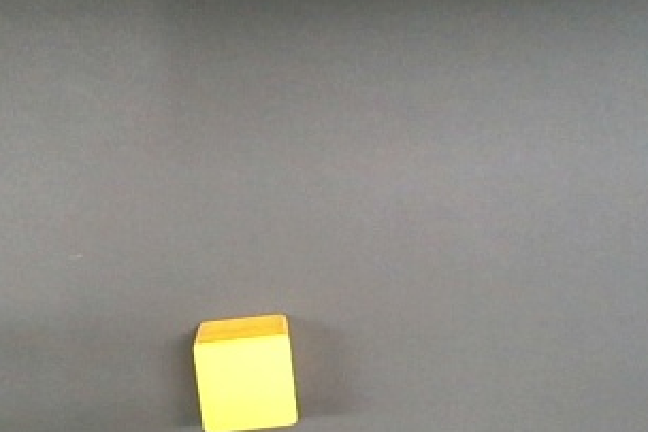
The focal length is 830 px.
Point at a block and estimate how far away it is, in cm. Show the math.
Pixel: (246, 375)
Edge pixels: (194, 380), (296, 368)
Size in pixels = sqrt((296 - 194)**2 + (380 - 368)**2) = 103 px
Real size ~ 5.3 cm
Depth = focal length * real size / size in pixels = 830 * 5.3 / 103 = 42.7 cm
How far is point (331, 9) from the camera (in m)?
0.452
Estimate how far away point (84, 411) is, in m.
0.489
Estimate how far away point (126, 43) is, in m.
0.457
